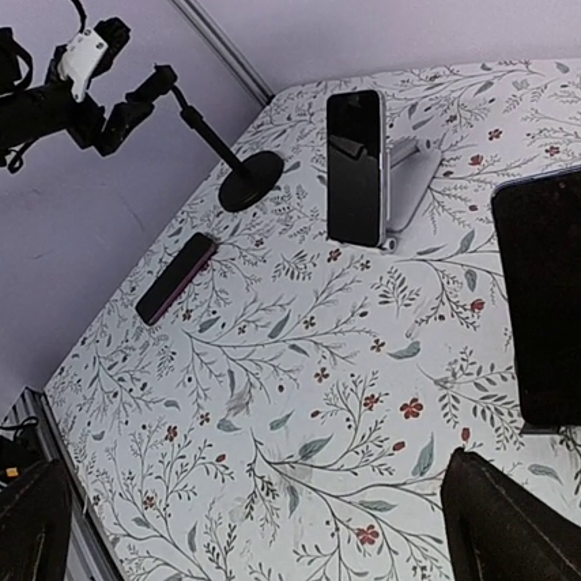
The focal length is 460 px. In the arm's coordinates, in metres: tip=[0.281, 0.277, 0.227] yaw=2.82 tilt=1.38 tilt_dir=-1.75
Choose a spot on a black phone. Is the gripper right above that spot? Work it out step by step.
Black phone: pixel (354, 114)
Spot straight below the gripper: (480, 572)
Offset right in the picture ≈ 0.043 m (measured in the arm's xy plane; from this camera angle, the point appears left of the landing spot)
Offset up in the picture ≈ 0.358 m
Picture right, in the arm's axes = (cos(yaw), sin(yaw)) = (cos(2.82), sin(2.82)) = (-0.949, 0.316)
Picture up, in the arm's axes = (-sin(yaw), cos(yaw)) = (-0.316, -0.949)
Move = offset right × picture right + offset up × picture up = 0.043 × (-0.949, 0.316) + 0.358 × (-0.316, -0.949) = (-0.154, -0.326) m
Target = tip + move = (0.281, 0.277) + (-0.154, -0.326) = (0.127, -0.049) m
Distance to move = √((-0.154)² + (-0.326)²) = 0.361 m
Lined up (within 0.02 m)? 0.361 ≥ 0.02, so no
